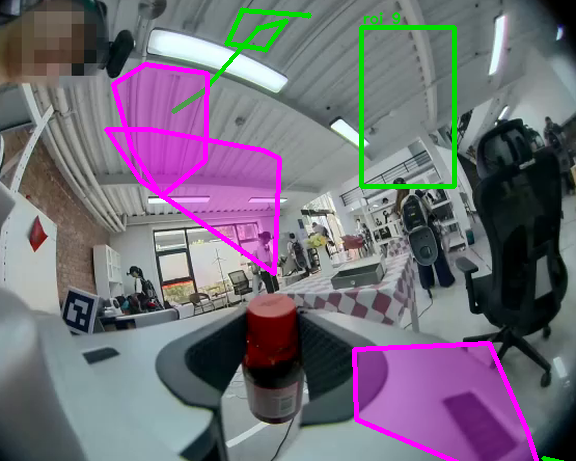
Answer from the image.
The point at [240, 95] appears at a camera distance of 1.48 metres.
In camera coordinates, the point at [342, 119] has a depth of 1.91 metres.
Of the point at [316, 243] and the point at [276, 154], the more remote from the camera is the point at [276, 154].
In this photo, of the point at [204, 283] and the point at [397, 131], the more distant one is the point at [204, 283].
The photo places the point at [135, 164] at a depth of 1.72 metres.
